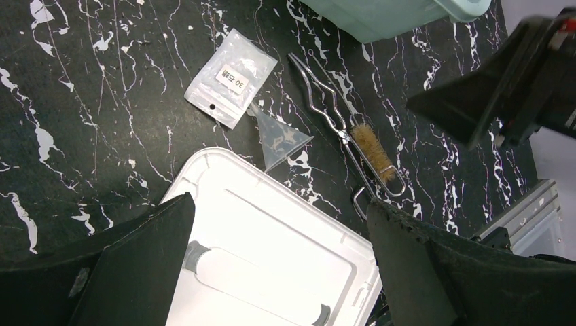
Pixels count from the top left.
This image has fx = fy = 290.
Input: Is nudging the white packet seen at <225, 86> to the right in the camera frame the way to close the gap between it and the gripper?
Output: yes
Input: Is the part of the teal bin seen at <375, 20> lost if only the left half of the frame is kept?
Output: yes
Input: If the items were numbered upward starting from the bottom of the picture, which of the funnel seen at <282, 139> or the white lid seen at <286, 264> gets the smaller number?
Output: the white lid
